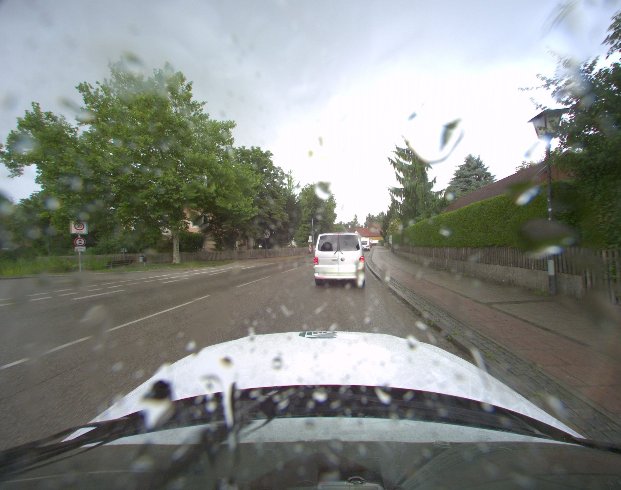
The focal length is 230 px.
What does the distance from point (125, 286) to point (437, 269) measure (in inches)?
530

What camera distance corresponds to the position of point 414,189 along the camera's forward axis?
18.2 metres

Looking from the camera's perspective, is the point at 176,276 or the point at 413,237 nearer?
the point at 176,276

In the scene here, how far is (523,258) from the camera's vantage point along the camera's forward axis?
20.7 ft

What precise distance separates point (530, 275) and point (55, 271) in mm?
25528

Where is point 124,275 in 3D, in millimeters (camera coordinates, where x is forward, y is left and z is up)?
(13469, 11028, -1851)

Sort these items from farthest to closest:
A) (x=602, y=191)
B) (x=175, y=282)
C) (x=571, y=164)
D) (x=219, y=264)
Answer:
(x=219, y=264) > (x=175, y=282) > (x=571, y=164) > (x=602, y=191)

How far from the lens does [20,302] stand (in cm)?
686

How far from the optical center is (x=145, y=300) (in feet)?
21.9

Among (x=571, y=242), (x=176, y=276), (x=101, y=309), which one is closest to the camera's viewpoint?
(x=571, y=242)

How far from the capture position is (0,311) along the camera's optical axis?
5781 millimetres

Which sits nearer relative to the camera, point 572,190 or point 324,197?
point 572,190

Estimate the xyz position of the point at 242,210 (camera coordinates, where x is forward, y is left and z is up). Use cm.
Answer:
(1699, 528, 239)

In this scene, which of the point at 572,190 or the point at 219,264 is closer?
the point at 572,190

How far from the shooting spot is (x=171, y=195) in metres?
14.4

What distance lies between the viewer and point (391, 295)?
694cm

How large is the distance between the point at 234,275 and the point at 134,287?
4299mm

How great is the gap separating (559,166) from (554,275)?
2.42 m

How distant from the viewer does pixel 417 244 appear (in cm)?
1529

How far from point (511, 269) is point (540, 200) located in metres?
2.14

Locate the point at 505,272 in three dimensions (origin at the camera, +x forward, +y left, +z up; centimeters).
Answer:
(692, -568, -85)

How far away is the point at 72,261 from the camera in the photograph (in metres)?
20.8

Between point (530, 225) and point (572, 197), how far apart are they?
939mm
